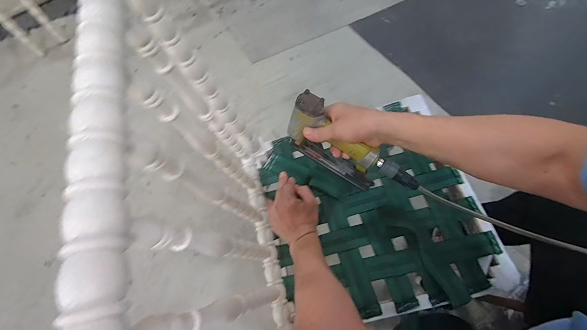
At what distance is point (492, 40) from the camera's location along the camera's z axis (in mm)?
1630

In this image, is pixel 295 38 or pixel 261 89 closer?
pixel 261 89

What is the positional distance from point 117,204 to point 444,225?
604 mm

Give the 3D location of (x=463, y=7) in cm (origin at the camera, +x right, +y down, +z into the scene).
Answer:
(97.2, -90.0, 158.0)

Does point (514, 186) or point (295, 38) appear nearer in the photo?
point (514, 186)

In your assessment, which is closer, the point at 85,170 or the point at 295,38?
the point at 85,170

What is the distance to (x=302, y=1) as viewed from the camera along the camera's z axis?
1581mm

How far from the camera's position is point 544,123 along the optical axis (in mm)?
349

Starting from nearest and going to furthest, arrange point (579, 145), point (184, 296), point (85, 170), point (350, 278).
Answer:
point (85, 170)
point (579, 145)
point (350, 278)
point (184, 296)

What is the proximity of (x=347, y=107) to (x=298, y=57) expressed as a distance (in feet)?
3.106

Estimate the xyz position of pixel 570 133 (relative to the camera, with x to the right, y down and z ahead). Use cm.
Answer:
(33.2, -3.7, 33.1)

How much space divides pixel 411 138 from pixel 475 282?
0.341m

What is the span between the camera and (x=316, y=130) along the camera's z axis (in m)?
0.470

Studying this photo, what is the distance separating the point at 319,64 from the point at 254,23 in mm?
482

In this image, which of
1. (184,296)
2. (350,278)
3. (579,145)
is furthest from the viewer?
(184,296)

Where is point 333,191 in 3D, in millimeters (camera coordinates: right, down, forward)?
(90, 59, 622)

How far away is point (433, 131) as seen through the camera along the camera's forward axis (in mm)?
402

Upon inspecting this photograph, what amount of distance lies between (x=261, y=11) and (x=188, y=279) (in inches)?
54.66

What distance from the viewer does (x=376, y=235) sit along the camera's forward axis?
583 millimetres

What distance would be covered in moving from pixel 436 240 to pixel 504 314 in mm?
585

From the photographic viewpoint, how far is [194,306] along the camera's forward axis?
3.168 ft

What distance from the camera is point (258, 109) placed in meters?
1.202

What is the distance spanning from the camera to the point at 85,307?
12.2 centimetres
